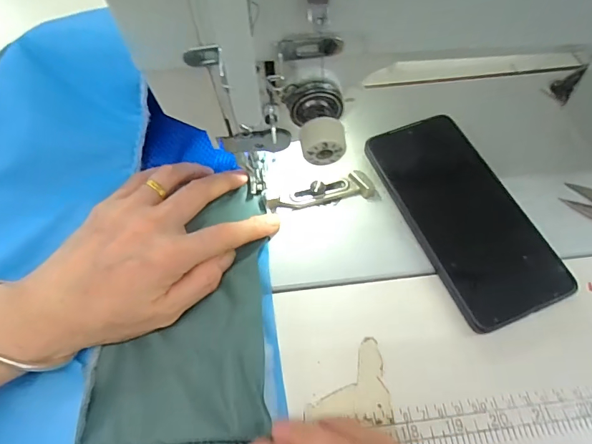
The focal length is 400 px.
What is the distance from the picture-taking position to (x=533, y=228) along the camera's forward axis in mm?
275

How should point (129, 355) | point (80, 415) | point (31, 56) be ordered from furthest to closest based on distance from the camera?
point (31, 56) > point (129, 355) > point (80, 415)

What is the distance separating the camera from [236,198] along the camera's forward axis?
0.985ft

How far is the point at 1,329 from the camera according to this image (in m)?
0.205

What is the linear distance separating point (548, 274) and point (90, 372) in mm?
289

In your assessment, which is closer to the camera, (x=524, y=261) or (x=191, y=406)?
(x=191, y=406)

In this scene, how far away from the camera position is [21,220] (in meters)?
0.262

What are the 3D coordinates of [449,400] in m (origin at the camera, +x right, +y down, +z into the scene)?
(0.090, 0.106, 0.235)

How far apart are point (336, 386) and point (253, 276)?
3.33 inches

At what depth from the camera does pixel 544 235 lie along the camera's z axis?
274 millimetres

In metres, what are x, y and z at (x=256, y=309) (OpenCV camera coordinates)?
(-0.025, 0.055, 0.249)

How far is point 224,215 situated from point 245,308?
0.247 ft

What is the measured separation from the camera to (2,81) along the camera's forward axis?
26.6 centimetres

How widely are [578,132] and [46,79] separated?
0.395 metres

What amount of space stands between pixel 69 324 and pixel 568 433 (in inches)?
11.25

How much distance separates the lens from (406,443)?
0.224 meters

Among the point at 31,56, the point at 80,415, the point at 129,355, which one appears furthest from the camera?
the point at 31,56

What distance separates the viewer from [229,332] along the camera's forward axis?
0.244m

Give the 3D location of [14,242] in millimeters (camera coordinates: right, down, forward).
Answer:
(-182, 13, 259)

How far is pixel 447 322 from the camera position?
25.6 centimetres

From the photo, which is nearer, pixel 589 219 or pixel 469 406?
pixel 469 406

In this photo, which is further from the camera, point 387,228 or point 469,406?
point 387,228
